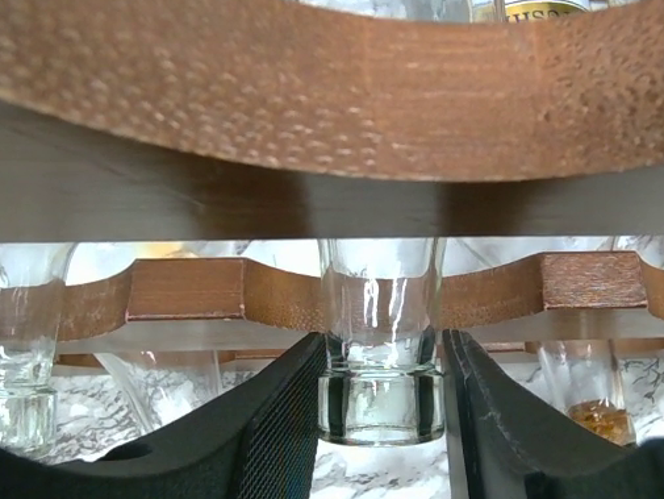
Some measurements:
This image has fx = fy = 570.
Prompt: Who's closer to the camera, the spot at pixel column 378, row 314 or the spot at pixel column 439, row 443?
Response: spot at pixel column 378, row 314

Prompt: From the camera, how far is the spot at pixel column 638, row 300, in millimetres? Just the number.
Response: 127

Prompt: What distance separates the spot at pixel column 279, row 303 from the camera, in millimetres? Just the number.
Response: 140

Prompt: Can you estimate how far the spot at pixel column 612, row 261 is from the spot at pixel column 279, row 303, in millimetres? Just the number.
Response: 81

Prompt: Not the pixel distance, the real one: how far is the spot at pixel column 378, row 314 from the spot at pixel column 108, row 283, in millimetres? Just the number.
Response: 67

